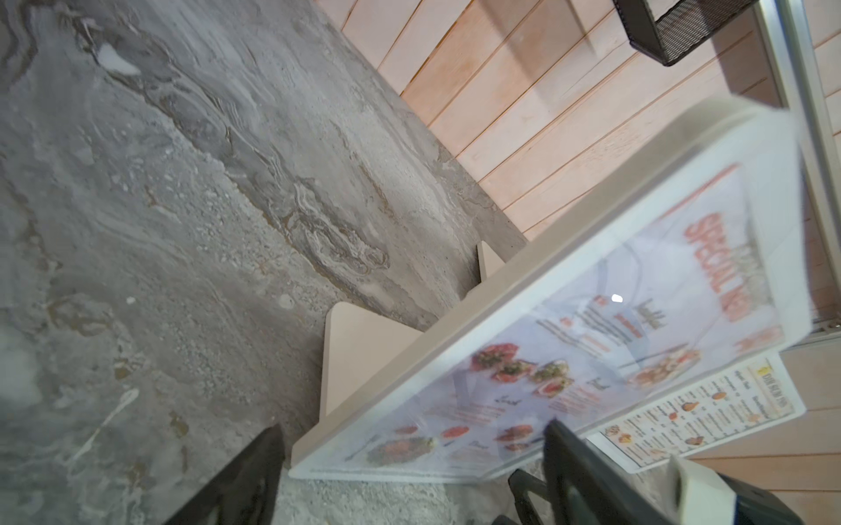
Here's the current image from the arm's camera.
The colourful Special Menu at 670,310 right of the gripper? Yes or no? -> Yes.
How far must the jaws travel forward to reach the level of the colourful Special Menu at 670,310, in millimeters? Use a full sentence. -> Only counting the approach direction, the colourful Special Menu at 670,310 is forward of the fingertip plane by 29 mm.
